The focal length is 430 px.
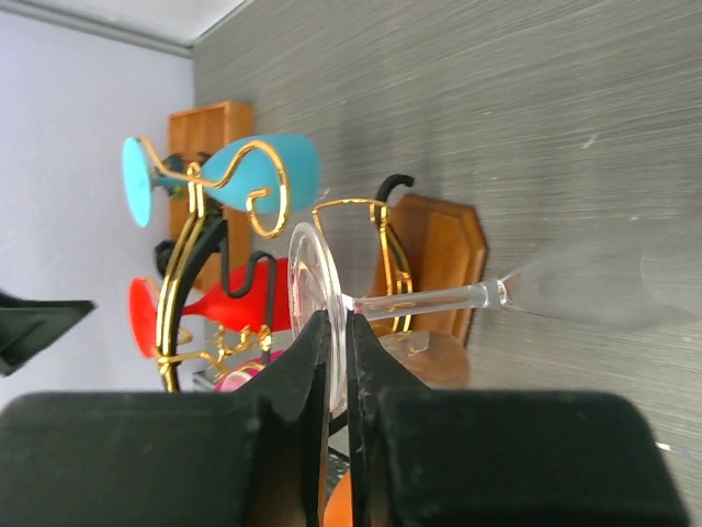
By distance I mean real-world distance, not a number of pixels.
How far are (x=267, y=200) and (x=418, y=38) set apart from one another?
25.0cm

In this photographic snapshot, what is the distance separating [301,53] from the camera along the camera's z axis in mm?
626

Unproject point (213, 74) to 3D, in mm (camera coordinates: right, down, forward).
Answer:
(-256, -377, 832)

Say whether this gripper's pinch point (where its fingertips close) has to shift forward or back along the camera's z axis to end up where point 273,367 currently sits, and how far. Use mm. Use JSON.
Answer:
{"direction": "back", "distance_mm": 56}

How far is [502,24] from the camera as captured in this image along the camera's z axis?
40.1 cm

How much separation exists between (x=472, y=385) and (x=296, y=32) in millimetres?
543

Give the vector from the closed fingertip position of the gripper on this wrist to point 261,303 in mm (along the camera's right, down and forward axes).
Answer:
(-84, 18, 294)

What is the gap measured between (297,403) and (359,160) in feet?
1.674

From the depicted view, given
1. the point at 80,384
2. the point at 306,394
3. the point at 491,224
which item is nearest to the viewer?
the point at 306,394

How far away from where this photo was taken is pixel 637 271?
1.062 feet

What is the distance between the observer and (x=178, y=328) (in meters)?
0.309

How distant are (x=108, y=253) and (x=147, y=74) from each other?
14.92 inches

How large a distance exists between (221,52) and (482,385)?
2.427ft

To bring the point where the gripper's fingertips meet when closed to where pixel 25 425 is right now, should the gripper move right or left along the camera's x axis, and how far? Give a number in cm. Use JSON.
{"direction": "left", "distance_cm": 2.3}

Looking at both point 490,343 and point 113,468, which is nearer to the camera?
point 113,468

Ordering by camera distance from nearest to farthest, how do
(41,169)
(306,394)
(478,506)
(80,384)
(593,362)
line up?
(478,506), (306,394), (593,362), (41,169), (80,384)

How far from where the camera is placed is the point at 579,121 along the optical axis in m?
0.359

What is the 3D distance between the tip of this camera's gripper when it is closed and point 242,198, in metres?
0.291

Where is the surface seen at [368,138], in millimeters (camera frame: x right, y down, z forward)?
(29, -162, 540)

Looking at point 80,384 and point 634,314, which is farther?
point 80,384

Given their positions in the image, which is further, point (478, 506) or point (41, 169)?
point (41, 169)

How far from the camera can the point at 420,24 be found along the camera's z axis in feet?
1.537

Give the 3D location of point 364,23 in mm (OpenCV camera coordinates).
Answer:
(24, -303, 529)

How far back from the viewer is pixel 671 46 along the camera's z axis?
31.0 centimetres

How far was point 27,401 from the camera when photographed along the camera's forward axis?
35 mm

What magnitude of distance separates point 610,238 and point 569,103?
0.120 meters

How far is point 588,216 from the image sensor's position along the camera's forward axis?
1.179ft
